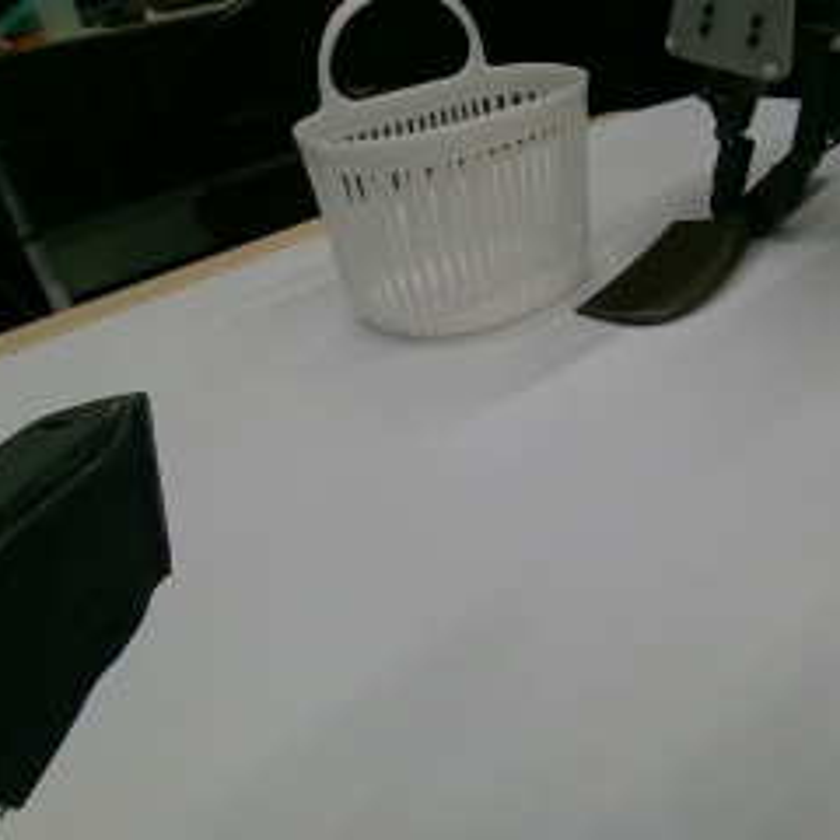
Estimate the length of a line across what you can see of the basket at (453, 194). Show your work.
Actual span ≈ 12.3 cm
Edge pixels: (310, 171), (586, 165)
Span in the image = √((586 − 310)² + (171 − 165)²) = 276 px
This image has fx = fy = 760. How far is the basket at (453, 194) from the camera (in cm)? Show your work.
Depth = focal length × actual span ÷ span in the image = 760 × 12.3 ÷ 276 = 33.9 cm
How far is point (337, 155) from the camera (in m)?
0.314
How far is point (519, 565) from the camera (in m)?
0.229
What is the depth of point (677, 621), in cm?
20.4
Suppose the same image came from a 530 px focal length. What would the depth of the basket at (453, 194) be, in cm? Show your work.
Depth = focal length × actual span ÷ span in the image = 530 × 12.3 ÷ 276 = 23.6 cm
